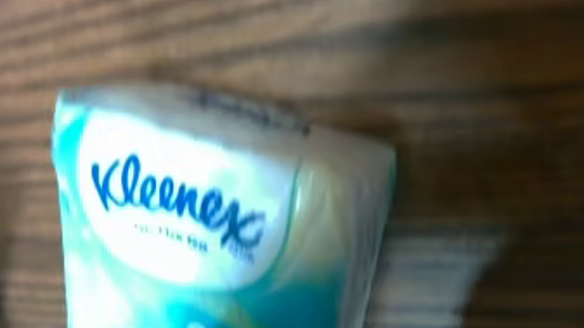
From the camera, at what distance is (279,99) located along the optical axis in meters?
0.10

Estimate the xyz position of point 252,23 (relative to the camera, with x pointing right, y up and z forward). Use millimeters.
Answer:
(-7, 24, 101)

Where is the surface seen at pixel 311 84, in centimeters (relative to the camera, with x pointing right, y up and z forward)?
(0.4, 1.4, 9.9)

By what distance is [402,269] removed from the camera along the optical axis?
0.330 feet

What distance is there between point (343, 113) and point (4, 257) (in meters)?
0.11

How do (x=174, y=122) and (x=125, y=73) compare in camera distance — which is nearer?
(x=174, y=122)

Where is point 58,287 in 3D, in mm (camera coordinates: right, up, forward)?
(-59, -32, 145)

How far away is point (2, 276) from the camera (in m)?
0.15

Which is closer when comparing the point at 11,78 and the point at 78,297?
the point at 78,297

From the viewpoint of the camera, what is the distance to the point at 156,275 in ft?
0.29

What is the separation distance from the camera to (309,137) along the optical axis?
0.296 ft

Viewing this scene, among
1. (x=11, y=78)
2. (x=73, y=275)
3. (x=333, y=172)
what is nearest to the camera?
(x=333, y=172)

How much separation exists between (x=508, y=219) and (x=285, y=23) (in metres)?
0.05

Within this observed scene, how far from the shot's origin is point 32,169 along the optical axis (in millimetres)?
137

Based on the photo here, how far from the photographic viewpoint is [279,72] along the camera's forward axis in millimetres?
101

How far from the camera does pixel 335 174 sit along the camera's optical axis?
0.08m

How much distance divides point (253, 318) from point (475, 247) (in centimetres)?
3.9

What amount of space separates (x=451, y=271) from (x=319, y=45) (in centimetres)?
4.5

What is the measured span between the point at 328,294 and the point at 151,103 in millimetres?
43

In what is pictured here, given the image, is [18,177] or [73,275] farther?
[18,177]

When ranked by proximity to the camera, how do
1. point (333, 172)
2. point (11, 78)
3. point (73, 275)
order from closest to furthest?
point (333, 172)
point (73, 275)
point (11, 78)

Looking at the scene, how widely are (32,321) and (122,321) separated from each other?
0.07 metres

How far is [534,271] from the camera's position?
0.09 m
